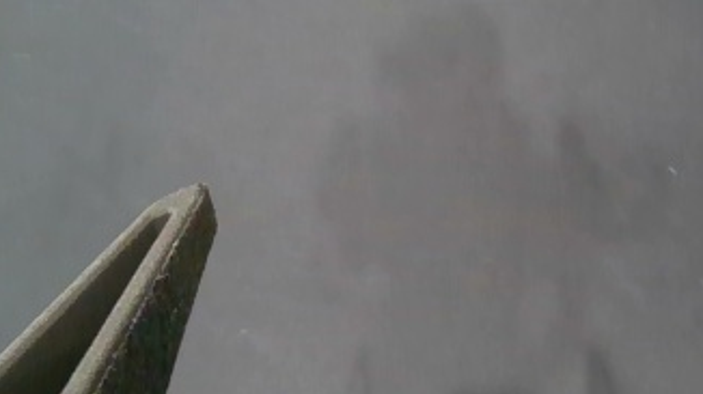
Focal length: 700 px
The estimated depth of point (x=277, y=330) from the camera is 0.335 m.
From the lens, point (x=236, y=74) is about 0.370 m away.
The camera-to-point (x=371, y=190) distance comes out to 0.343 m.
